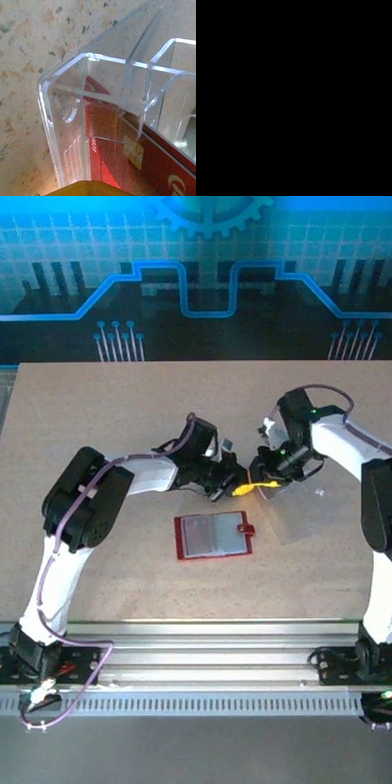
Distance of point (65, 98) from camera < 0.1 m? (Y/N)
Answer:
Y
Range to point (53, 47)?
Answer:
~0.069 m
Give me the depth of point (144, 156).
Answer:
~0.070 m
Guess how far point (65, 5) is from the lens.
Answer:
~0.068 m
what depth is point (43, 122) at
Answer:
~0.077 m
